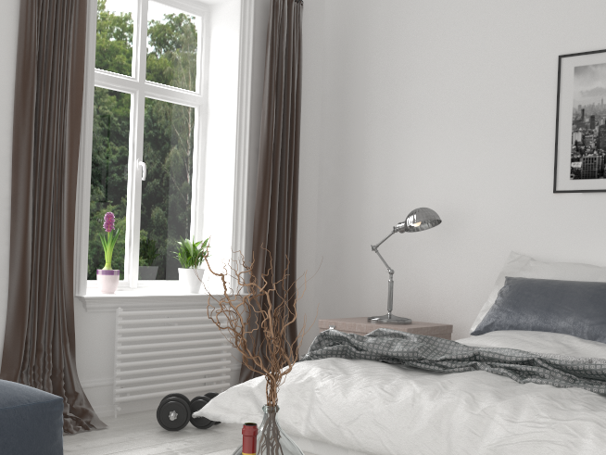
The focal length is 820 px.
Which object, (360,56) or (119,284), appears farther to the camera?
(360,56)

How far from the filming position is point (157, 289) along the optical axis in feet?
17.3

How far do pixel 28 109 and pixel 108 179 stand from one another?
966 millimetres

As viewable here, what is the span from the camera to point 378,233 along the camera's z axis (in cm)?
565

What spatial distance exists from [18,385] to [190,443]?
3.60 feet

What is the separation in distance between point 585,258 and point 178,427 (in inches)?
97.4

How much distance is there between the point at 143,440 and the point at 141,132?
6.66ft

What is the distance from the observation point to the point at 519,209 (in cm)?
499

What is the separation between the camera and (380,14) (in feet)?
18.8

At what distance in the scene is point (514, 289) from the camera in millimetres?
4402

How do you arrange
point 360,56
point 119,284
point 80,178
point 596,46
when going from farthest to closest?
point 360,56, point 119,284, point 596,46, point 80,178

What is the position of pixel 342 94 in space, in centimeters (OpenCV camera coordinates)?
(28, -95, 591)

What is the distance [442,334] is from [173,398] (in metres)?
1.67

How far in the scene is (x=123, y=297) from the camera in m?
4.59

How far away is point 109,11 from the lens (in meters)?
5.04

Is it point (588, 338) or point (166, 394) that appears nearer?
point (588, 338)

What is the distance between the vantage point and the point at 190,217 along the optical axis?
5542 mm

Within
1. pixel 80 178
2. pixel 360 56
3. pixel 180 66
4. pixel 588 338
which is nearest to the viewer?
pixel 588 338

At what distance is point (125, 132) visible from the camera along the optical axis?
16.8ft

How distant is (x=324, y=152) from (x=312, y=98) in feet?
1.29

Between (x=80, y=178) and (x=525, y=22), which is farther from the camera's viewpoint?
(x=525, y=22)

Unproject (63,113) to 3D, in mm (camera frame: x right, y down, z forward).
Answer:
(-1243, -590, 4293)

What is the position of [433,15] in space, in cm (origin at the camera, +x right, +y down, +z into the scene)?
(86, -139, 546)
